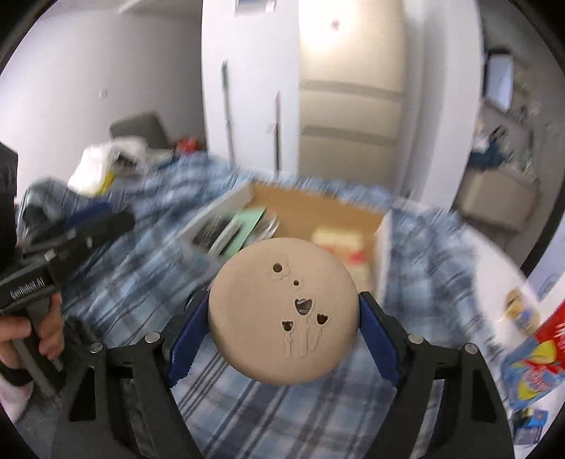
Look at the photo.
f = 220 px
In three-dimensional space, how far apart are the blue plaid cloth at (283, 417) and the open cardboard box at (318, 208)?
approximately 296 millimeters
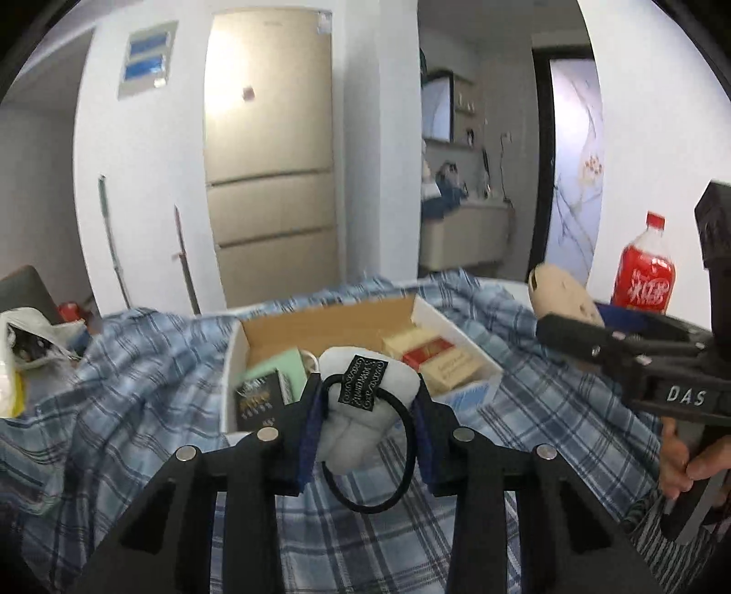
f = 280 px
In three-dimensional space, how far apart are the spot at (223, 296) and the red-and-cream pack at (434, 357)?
approximately 1592 millimeters
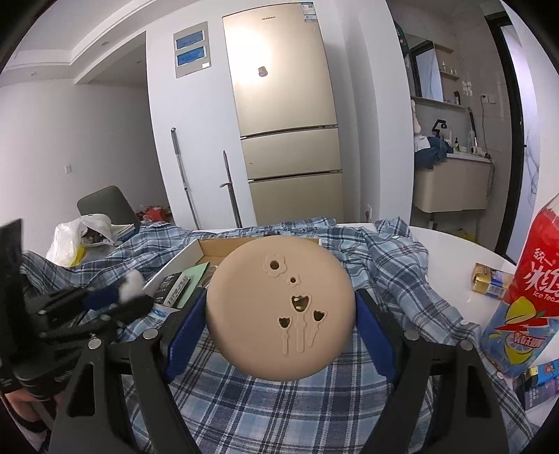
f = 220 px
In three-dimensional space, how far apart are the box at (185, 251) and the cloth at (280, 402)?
approximately 301 millimeters
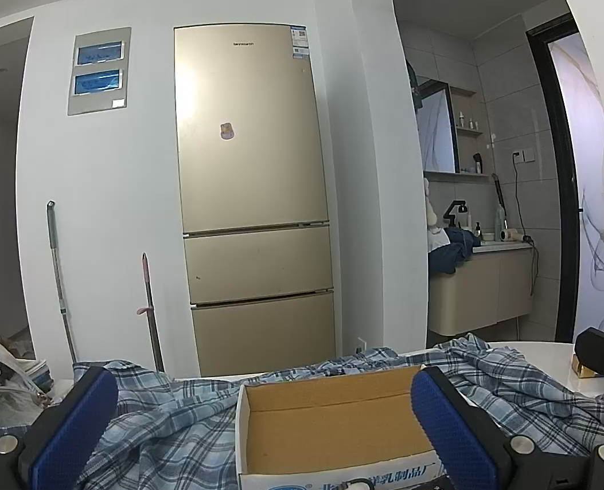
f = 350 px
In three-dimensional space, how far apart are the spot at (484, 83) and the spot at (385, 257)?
approximately 1696 millimeters
